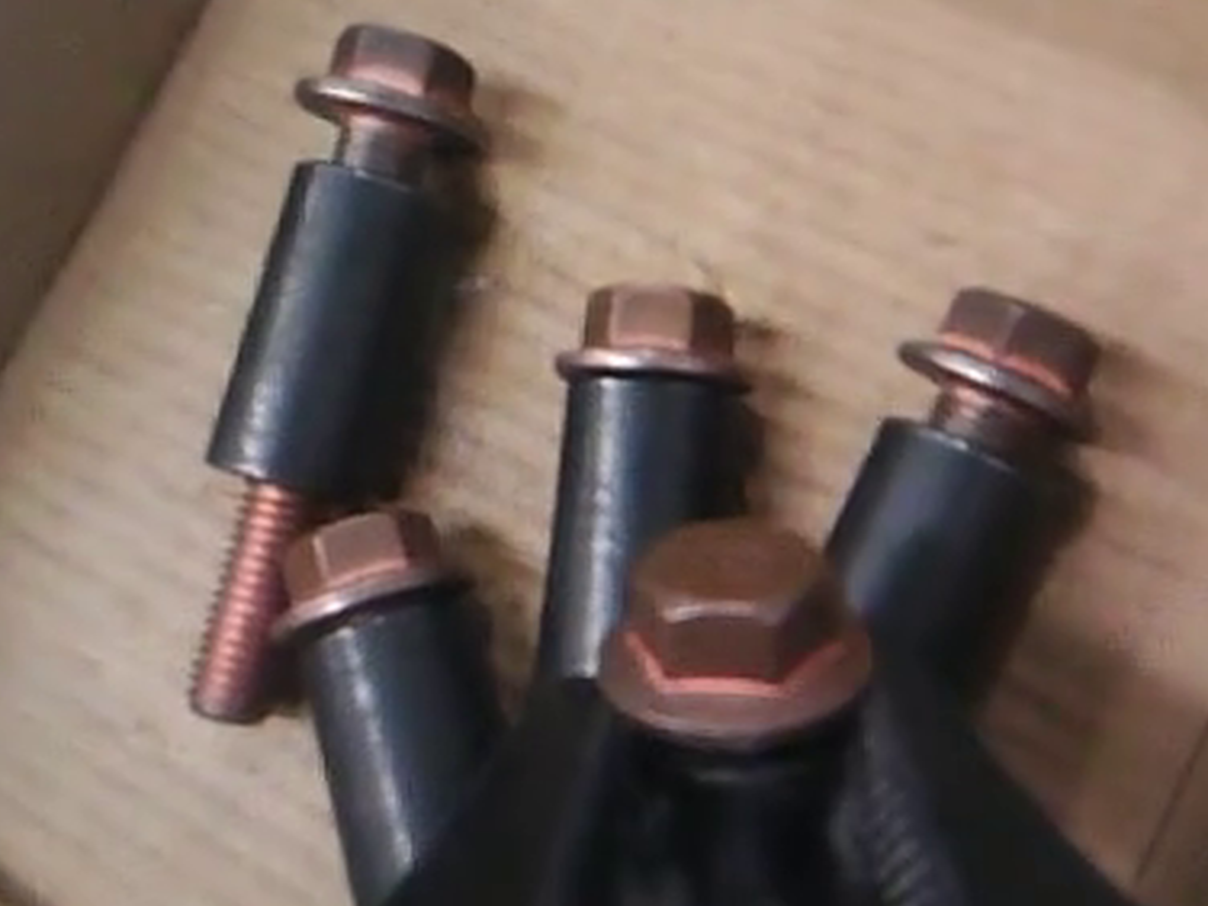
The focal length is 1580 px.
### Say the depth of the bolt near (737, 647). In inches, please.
Maybe 4.2 inches.

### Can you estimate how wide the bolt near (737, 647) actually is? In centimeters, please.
Looks like 1.7 centimeters.

